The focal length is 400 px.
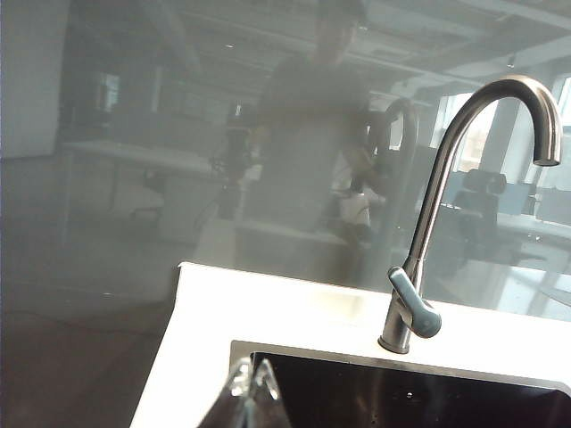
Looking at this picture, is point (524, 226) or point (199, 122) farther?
point (524, 226)

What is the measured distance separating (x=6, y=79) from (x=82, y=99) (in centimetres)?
10.0

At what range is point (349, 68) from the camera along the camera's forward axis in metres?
0.605

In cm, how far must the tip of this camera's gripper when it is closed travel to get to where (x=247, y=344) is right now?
45.9

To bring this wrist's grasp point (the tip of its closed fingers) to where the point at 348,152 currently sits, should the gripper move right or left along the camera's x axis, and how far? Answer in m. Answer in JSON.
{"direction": "right", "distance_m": 0.096}

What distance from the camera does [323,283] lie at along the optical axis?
2.200ft

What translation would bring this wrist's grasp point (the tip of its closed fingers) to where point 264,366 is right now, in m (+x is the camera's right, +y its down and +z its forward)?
(-0.026, 0.146, 0.399)

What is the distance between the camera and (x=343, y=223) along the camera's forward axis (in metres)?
0.655

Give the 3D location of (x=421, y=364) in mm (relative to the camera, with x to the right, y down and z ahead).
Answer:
(182, 211, 576)

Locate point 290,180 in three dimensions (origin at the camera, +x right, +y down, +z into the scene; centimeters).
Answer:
(-0.4, -5.4, 63.0)

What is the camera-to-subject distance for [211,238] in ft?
2.073

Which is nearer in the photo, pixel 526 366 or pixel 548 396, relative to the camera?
pixel 548 396

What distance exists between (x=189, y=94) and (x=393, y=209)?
1.186ft

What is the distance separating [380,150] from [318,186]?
11.3 centimetres

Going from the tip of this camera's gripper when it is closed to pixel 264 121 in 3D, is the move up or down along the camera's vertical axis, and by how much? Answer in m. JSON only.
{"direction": "up", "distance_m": 0.178}

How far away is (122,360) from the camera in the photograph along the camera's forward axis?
0.649m

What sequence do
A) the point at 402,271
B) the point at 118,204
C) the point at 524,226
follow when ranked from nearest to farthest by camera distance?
the point at 402,271 → the point at 118,204 → the point at 524,226

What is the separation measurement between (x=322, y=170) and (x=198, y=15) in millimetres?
281

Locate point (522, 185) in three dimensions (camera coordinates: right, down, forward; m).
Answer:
(0.387, -0.050, 0.688)

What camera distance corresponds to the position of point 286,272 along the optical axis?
66.0 cm

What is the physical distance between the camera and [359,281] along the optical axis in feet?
2.225

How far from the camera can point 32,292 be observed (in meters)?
0.610

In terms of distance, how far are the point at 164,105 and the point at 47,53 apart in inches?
6.42

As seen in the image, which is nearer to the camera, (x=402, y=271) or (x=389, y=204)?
(x=402, y=271)

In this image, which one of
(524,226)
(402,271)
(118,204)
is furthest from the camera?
(524,226)

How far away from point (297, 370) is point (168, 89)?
0.425 meters

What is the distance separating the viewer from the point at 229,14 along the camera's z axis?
1.862 ft
